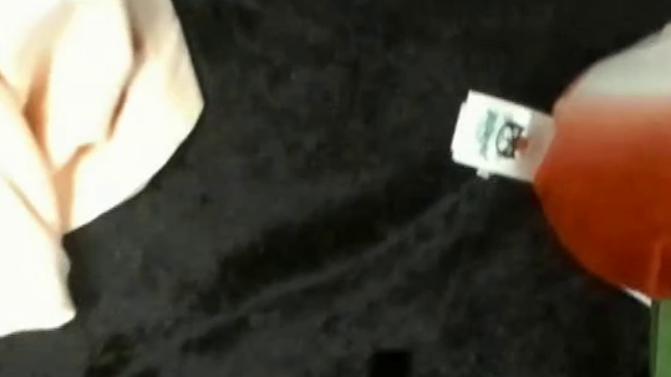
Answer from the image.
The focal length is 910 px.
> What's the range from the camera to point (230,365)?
about 312 millimetres
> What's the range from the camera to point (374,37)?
about 285 millimetres
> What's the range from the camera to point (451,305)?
about 297 millimetres
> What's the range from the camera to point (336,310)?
about 303 millimetres
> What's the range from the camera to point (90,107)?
about 278 millimetres
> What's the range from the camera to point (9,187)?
about 286 millimetres
